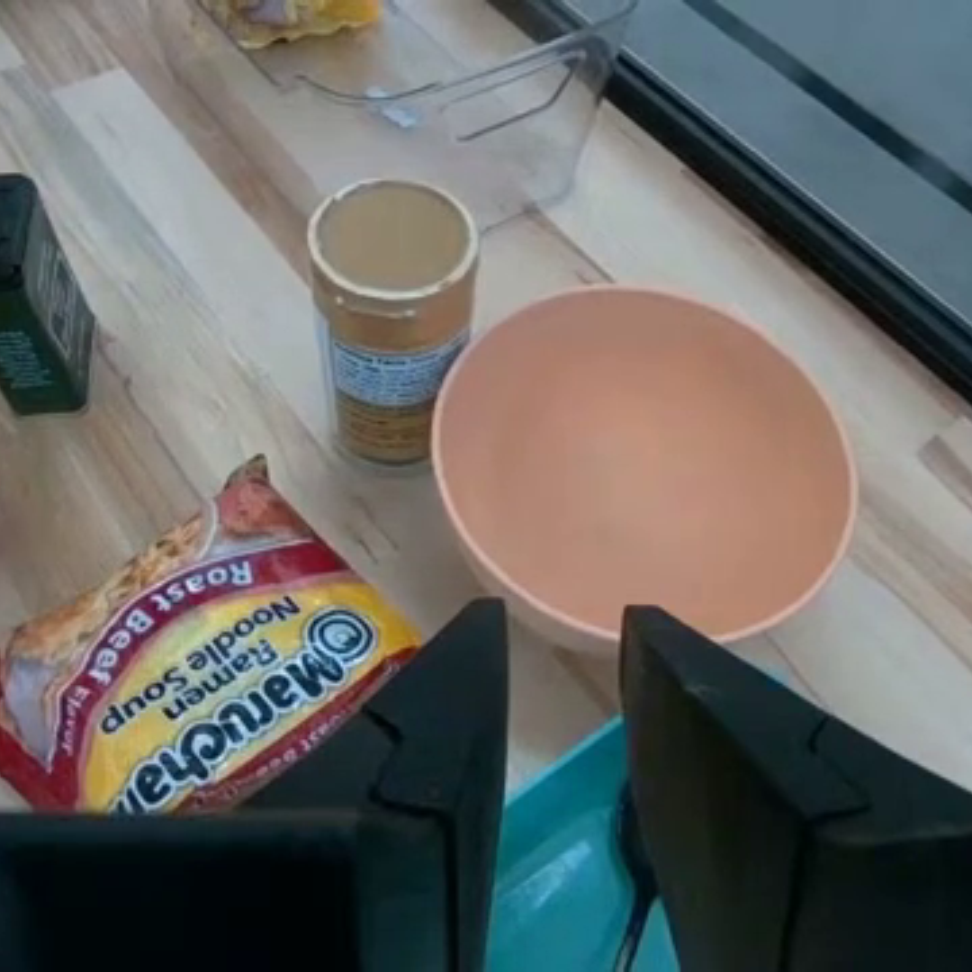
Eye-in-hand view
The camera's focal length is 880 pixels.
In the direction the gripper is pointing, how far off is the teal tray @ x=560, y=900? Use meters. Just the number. 0.13
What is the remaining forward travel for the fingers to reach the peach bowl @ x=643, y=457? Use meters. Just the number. 0.26
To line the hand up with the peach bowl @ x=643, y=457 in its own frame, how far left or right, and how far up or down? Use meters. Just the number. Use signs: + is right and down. (0.06, 0.06)
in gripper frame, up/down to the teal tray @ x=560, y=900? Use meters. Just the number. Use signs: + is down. 0.17
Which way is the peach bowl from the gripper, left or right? right
